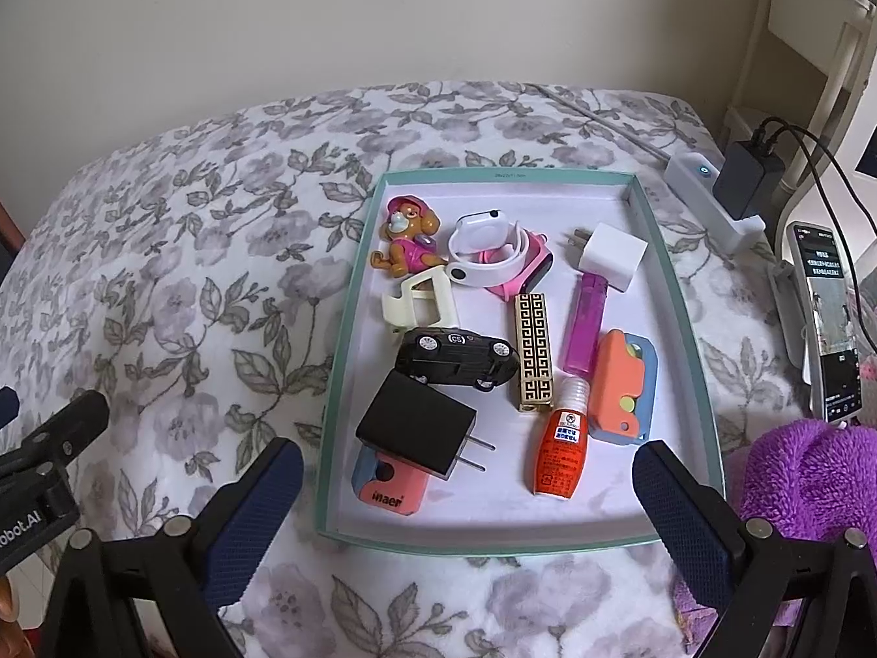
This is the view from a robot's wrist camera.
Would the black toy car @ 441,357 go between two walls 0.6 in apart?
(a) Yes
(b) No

(b)

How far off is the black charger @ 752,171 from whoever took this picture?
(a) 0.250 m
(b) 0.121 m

(a)

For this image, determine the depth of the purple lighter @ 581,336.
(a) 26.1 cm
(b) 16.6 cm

(a)

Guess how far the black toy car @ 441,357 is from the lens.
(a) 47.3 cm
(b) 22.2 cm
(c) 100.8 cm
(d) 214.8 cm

(b)

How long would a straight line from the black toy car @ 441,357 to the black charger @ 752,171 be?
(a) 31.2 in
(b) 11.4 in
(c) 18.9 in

(b)

